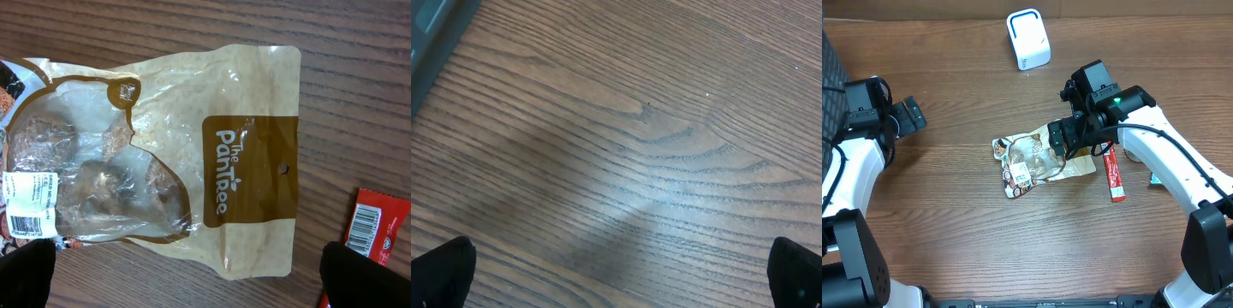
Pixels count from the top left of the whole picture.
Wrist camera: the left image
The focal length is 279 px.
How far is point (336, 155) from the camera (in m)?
0.178
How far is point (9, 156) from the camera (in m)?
0.188
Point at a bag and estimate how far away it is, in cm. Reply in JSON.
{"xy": [141, 154], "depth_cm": 17.9}
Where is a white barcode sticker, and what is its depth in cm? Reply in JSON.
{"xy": [26, 204], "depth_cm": 18.9}
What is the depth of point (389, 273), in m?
0.069
